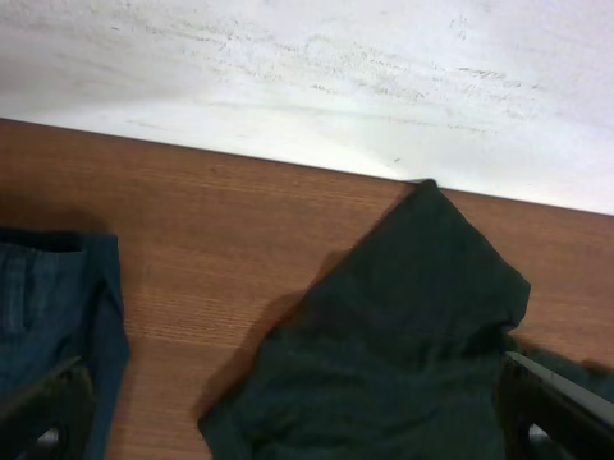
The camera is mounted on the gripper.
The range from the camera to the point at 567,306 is 0.358 metres.
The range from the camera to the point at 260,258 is 0.316 metres.
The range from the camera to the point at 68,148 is 0.307 metres.
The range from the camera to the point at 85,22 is 0.207 metres.
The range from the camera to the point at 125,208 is 0.305 metres.
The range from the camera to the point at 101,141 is 0.314 metres.
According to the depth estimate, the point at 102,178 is 0.307 metres from the camera.
